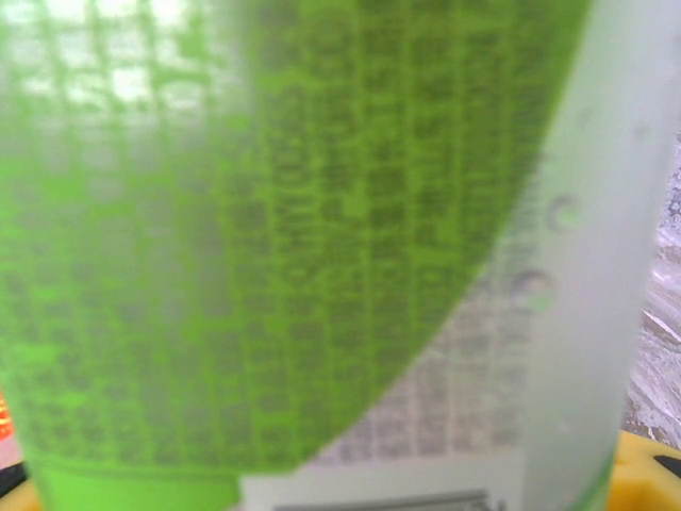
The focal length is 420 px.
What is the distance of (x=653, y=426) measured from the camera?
12.54 inches

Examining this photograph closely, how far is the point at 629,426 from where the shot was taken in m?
0.316

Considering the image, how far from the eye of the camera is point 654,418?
322 mm
